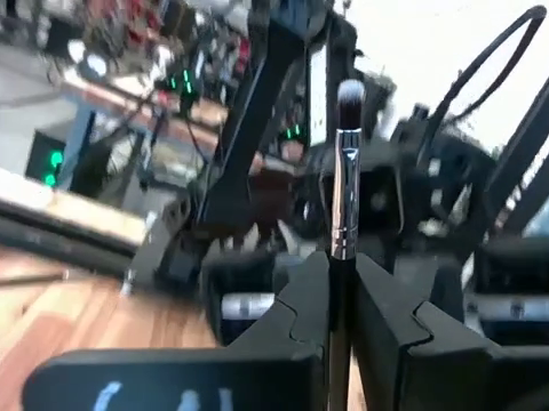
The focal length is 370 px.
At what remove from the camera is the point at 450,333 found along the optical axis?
0.06 m

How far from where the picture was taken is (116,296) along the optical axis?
0.47 meters

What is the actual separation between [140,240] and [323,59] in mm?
385

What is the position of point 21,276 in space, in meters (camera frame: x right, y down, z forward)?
(-0.285, 0.081, 0.443)

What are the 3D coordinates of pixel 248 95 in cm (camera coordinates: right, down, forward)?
(-2.9, -12.8, 43.4)

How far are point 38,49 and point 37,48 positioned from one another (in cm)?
1.5

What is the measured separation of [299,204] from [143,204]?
192.1 cm

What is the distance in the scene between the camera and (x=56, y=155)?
1711 millimetres

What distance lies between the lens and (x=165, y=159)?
2.49 meters

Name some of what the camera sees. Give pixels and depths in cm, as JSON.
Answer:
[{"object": "thin dark brush", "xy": [342, 195], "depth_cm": 9.3}]

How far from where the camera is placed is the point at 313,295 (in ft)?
0.25

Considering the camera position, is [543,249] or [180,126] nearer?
[543,249]

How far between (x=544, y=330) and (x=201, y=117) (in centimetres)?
152.8

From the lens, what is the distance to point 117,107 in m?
1.41

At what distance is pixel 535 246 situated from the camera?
0.17 m

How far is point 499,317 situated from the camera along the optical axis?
178 mm

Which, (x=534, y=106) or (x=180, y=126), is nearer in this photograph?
(x=534, y=106)

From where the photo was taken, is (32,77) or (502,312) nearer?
(502,312)
